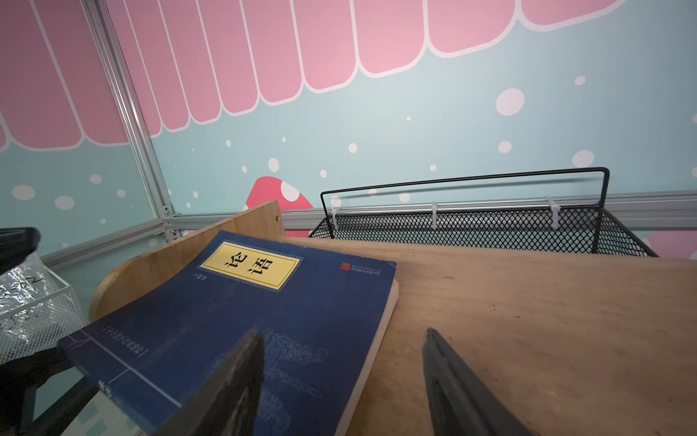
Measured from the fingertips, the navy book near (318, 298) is 3 in away.
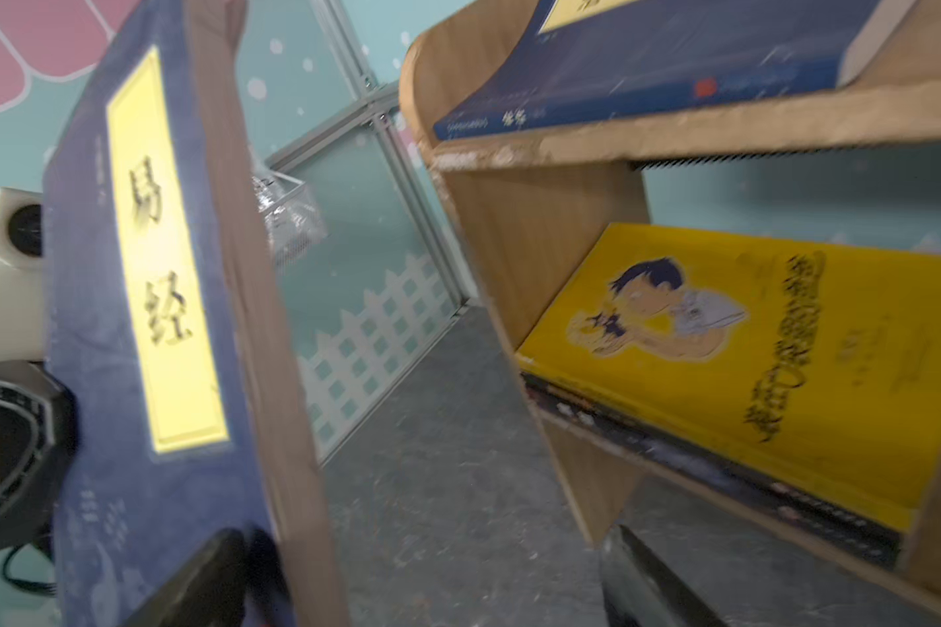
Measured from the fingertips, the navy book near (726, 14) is 8 in away.
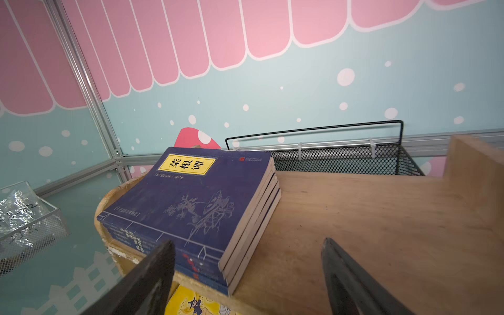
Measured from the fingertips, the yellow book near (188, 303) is 11 in away.
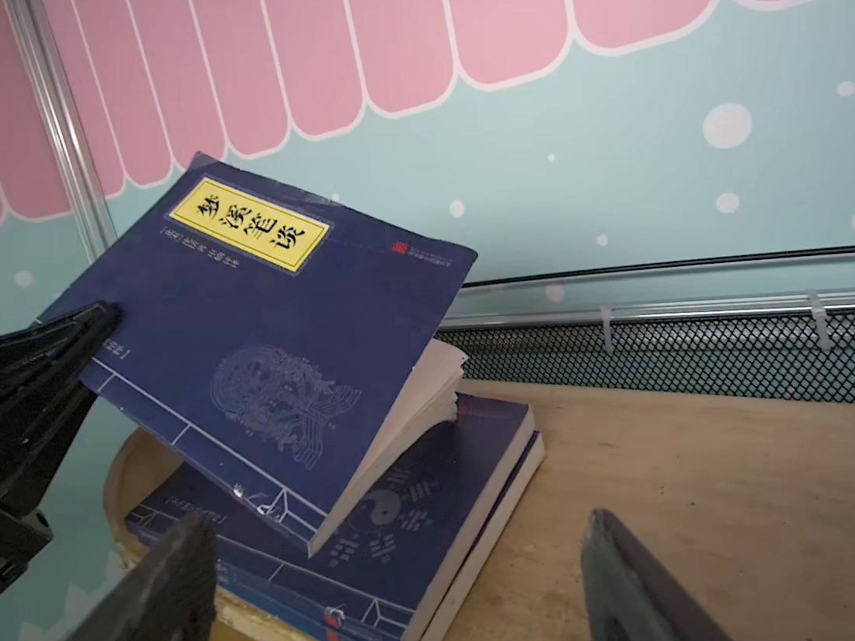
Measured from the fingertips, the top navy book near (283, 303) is 6 in away.
